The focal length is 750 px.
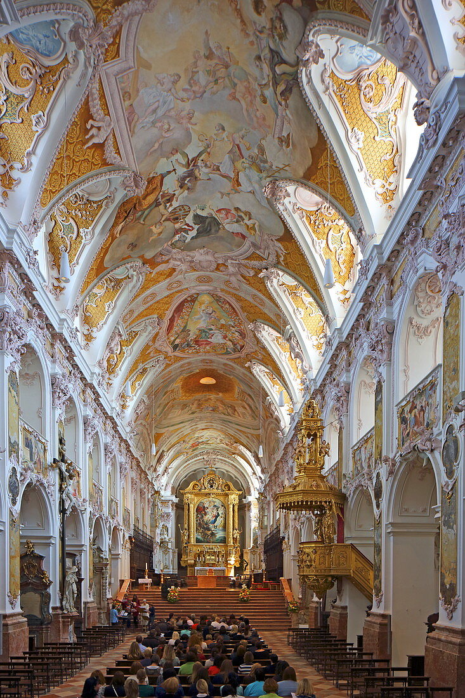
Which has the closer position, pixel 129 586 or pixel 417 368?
pixel 417 368

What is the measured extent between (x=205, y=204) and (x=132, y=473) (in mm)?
19428

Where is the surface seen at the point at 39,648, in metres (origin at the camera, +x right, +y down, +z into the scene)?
(-3.98, 6.16, 15.48)

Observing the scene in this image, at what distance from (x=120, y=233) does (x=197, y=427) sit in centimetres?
2833

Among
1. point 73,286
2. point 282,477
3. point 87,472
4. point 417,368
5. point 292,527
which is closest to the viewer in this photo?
point 417,368

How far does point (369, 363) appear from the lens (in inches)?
714

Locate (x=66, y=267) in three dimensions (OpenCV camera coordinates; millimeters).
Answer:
(-3173, -1556, 14367)

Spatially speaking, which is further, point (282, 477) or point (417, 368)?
point (282, 477)

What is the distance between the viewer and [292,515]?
29812 mm

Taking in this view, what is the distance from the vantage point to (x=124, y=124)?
1683 cm

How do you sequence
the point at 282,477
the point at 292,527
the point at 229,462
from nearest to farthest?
1. the point at 292,527
2. the point at 282,477
3. the point at 229,462

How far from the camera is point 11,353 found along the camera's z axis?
48.7 feet

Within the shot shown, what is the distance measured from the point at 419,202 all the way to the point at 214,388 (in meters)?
28.6

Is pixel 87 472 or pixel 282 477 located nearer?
pixel 87 472

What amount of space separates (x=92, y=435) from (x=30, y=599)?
8395mm

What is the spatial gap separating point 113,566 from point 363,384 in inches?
682

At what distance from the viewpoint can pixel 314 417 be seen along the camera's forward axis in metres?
19.2

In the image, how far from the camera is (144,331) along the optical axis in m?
29.8

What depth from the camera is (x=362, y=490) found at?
18031mm

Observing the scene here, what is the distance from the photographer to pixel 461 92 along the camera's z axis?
10.2 m

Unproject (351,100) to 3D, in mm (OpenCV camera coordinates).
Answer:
(2392, -4981, 15094)

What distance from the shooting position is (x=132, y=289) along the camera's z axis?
25.6 m

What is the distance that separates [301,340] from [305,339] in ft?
0.54
